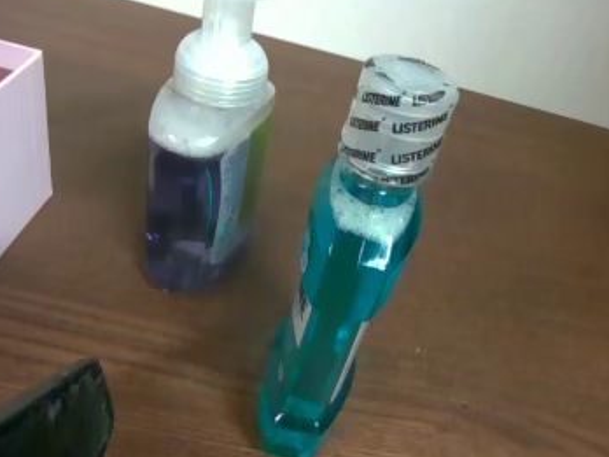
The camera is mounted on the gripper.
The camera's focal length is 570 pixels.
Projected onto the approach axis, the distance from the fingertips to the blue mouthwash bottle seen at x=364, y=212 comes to 92 mm.
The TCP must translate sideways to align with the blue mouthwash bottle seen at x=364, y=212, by 6 mm to the left.
